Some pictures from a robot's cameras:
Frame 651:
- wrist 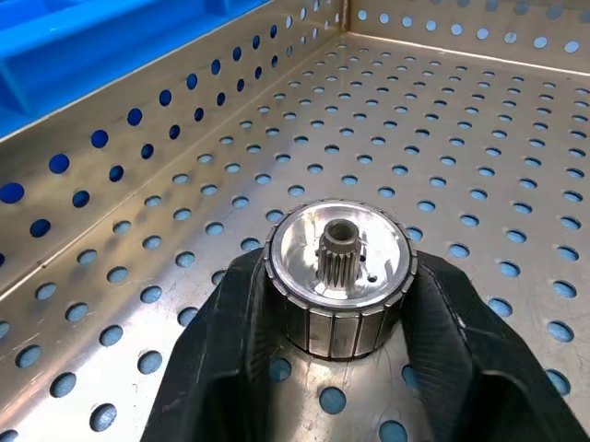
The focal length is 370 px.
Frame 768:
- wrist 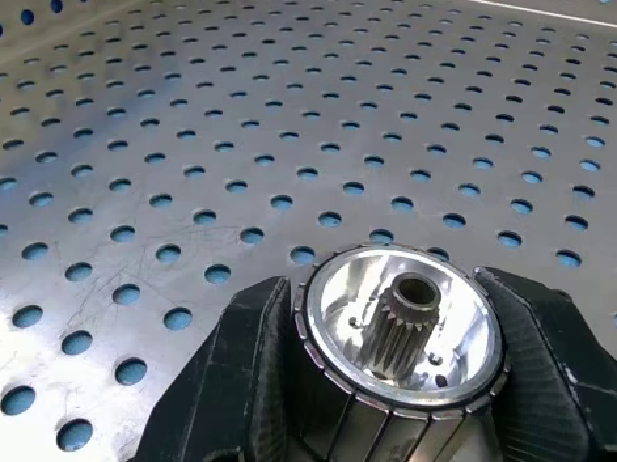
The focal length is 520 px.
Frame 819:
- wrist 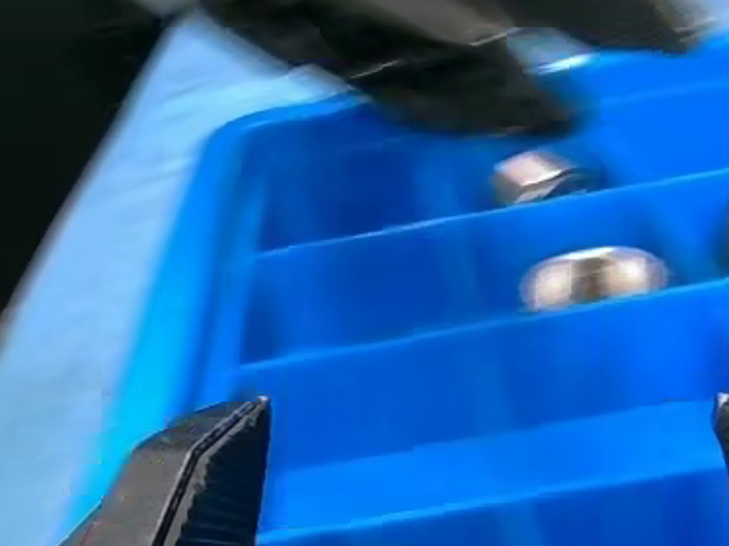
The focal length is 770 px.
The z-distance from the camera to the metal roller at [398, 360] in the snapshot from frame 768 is 0.08 m.
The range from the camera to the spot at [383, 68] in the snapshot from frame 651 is 0.22 m.
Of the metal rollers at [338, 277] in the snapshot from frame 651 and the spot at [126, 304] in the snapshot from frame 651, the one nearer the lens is the metal rollers at [338, 277] in the snapshot from frame 651.
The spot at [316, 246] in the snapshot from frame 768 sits 0.14 m from the camera.
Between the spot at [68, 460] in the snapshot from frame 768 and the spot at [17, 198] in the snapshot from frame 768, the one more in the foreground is the spot at [68, 460] in the snapshot from frame 768.
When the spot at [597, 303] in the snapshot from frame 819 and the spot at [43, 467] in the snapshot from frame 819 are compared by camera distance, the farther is the spot at [43, 467] in the snapshot from frame 819.
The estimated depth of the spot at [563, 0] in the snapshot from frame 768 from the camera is 0.27 m.
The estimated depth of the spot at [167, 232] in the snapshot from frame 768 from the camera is 0.14 m.
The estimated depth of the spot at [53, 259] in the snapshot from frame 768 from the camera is 0.13 m.
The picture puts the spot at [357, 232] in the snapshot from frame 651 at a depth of 0.08 m.
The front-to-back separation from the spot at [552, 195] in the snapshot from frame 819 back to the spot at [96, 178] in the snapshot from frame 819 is 0.17 m.
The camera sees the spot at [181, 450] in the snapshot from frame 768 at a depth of 0.06 m.
